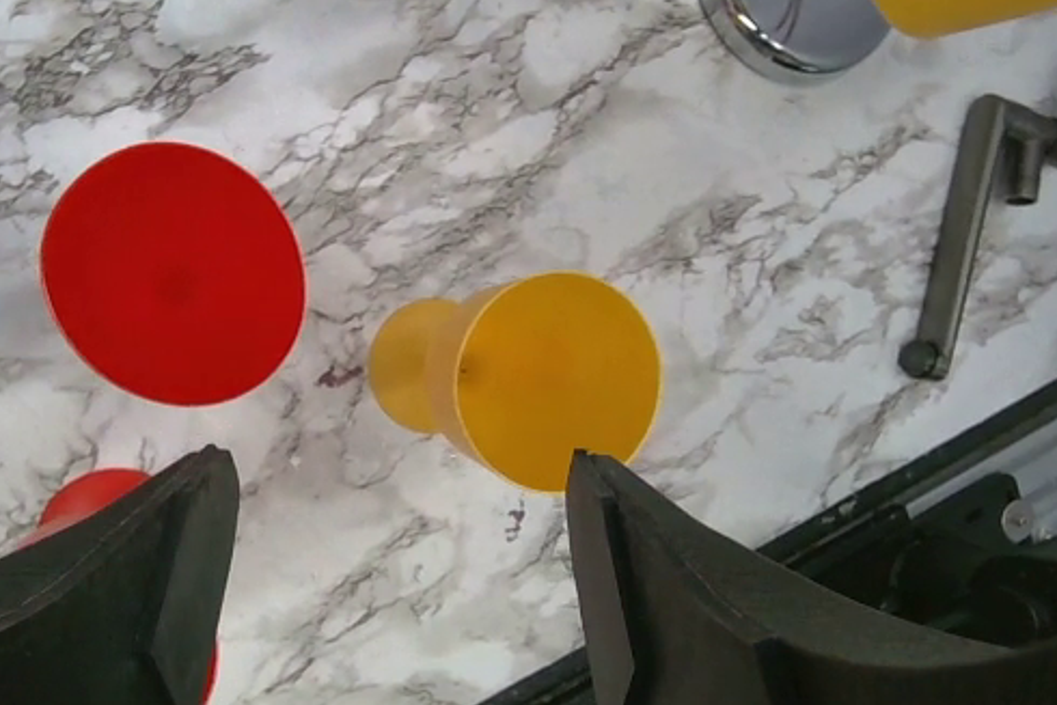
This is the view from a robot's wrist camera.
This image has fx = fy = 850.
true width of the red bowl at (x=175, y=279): 7.9 centimetres
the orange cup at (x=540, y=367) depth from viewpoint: 33.4 centimetres
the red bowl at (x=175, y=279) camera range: 27.9 centimetres
